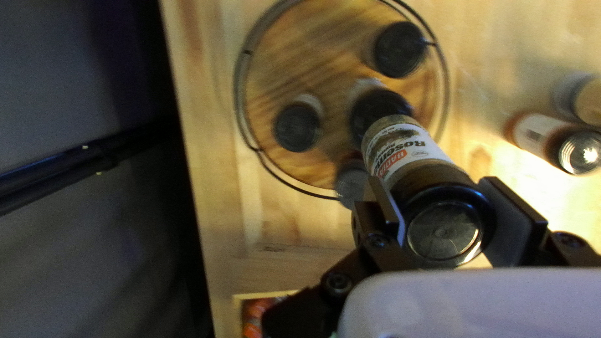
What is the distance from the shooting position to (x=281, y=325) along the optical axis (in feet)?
0.305

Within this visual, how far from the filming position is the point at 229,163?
464 millimetres

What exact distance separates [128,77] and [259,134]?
13.07 inches

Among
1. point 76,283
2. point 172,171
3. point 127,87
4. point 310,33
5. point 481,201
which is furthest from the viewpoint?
point 172,171

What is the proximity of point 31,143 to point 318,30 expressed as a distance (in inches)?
15.17

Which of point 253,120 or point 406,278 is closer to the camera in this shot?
point 406,278

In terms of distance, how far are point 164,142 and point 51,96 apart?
0.813ft

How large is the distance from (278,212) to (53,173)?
0.305 m

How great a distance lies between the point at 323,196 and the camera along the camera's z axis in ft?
1.518

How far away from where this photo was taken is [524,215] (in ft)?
0.401

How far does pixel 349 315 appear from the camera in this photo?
7.5 cm

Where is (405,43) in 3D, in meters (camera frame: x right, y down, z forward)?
(0.087, -0.107, 0.267)

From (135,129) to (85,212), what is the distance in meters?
0.188

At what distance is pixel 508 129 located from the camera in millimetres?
407

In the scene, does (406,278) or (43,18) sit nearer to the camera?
(406,278)

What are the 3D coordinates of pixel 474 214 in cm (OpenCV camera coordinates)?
(7.6, 1.7, 14.2)

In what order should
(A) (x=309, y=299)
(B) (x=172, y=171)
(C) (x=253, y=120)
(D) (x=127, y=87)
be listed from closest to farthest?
(A) (x=309, y=299), (C) (x=253, y=120), (D) (x=127, y=87), (B) (x=172, y=171)

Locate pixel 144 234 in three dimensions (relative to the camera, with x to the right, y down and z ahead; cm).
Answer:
(-29.0, 11.2, 61.8)

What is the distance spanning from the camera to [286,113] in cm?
27.7

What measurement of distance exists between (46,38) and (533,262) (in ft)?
1.856

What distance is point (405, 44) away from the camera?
10.52 inches

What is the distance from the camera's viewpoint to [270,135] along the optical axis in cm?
41.6

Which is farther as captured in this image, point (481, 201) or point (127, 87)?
point (127, 87)
